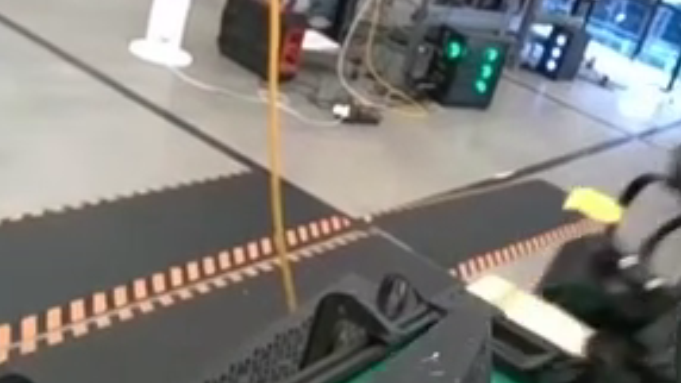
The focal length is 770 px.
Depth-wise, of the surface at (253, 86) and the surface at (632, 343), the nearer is the surface at (632, 343).
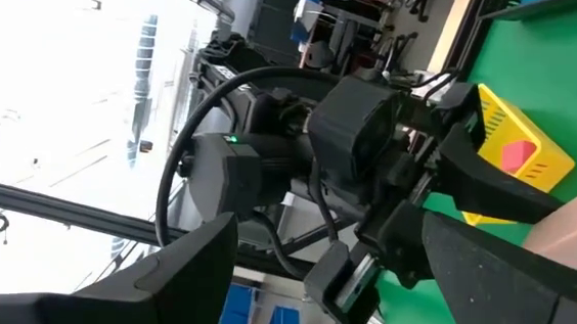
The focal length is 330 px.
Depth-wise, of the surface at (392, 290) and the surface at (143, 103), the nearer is the surface at (392, 290).
